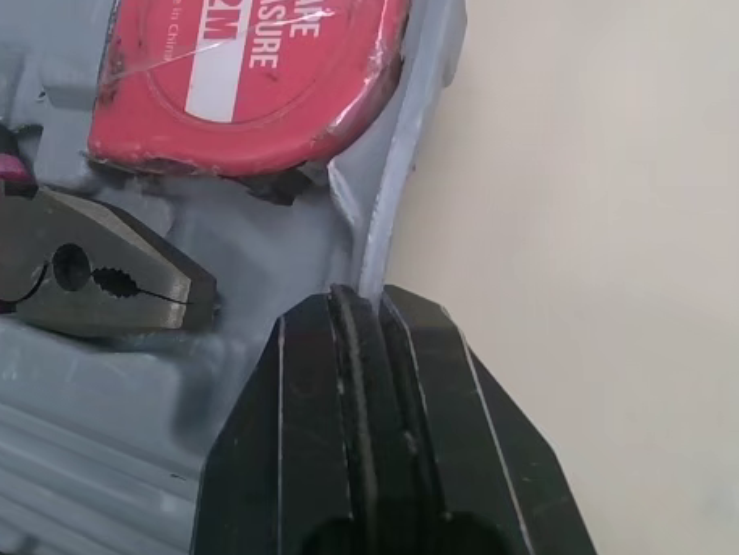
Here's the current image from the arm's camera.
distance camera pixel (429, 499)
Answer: 6.0 cm
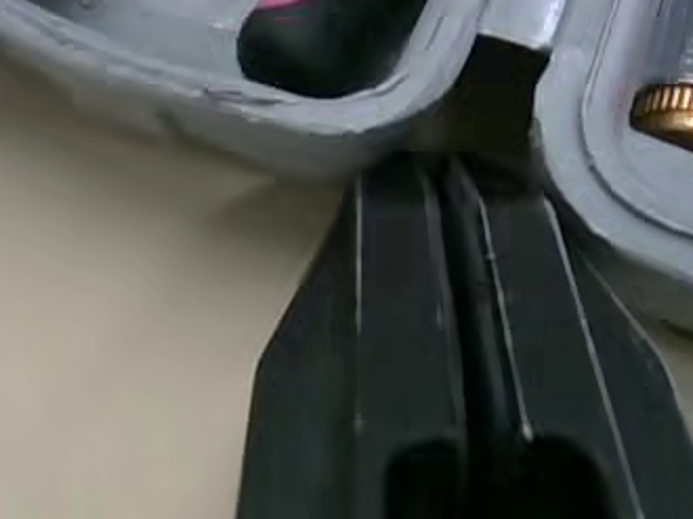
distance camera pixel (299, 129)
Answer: 7.9 cm
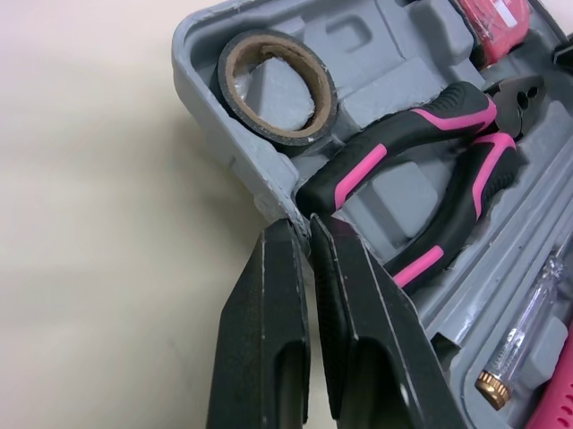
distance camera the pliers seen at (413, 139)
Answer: 12.6 cm
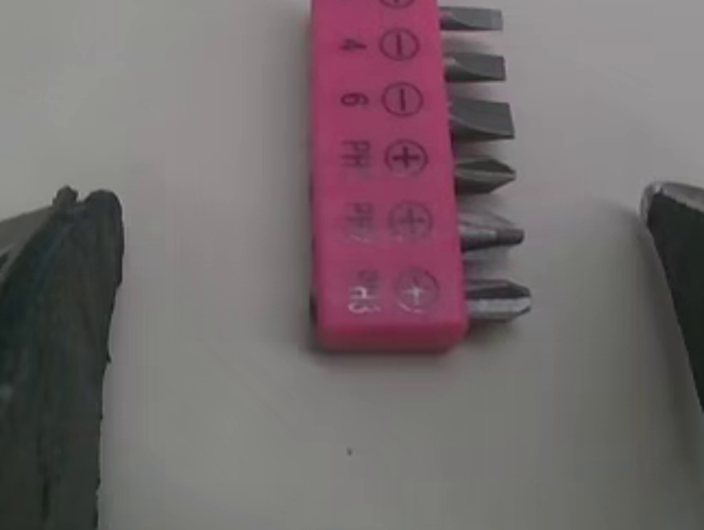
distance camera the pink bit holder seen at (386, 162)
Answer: 10.1 cm
